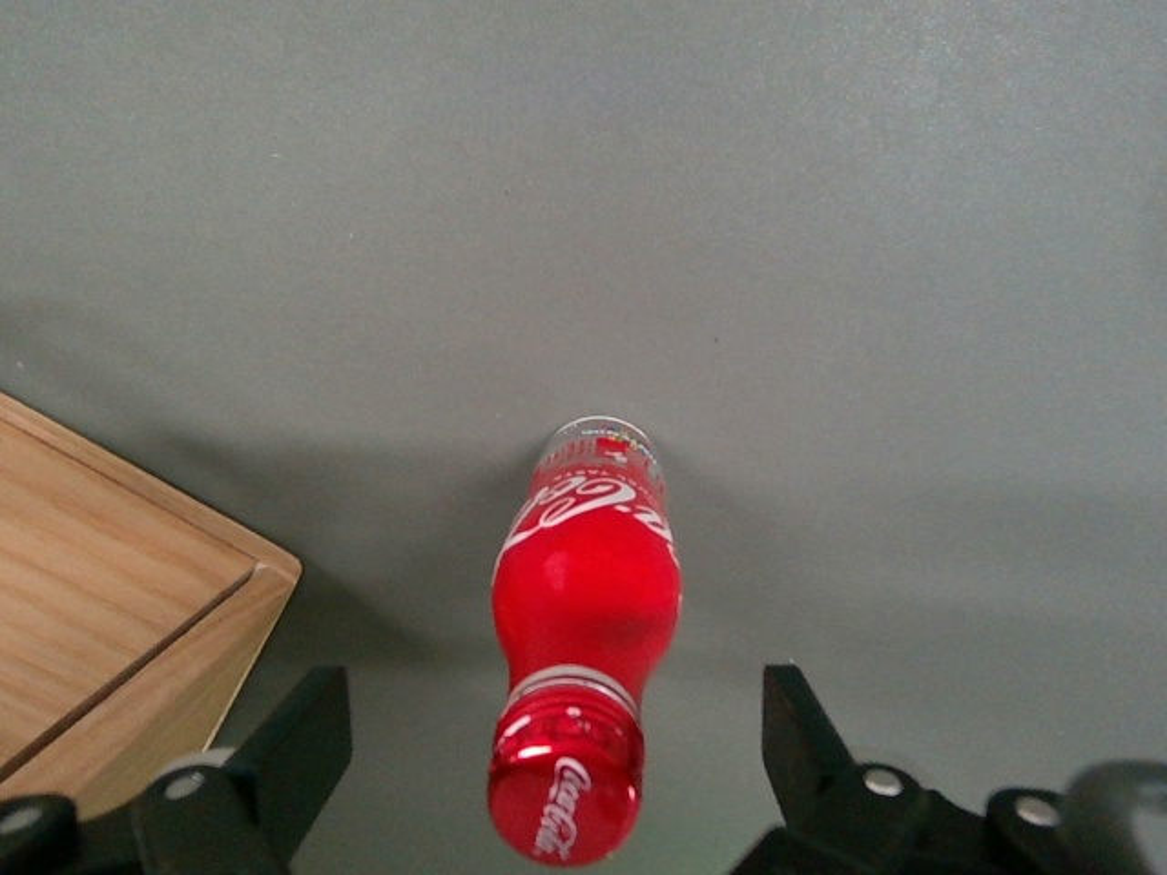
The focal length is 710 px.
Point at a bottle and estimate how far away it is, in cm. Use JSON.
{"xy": [584, 622], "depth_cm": 16.1}
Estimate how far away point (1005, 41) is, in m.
0.249
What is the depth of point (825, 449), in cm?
29.0
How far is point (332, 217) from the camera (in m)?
0.271
